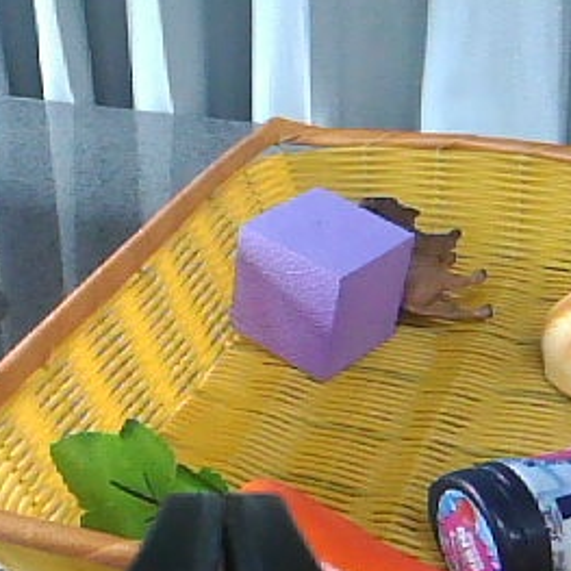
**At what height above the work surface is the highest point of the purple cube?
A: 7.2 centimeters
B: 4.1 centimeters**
A

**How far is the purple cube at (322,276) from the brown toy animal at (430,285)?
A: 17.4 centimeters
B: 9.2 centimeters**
B

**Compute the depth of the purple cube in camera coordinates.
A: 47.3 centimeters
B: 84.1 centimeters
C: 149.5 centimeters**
A

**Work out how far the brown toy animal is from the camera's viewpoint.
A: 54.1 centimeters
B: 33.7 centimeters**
A

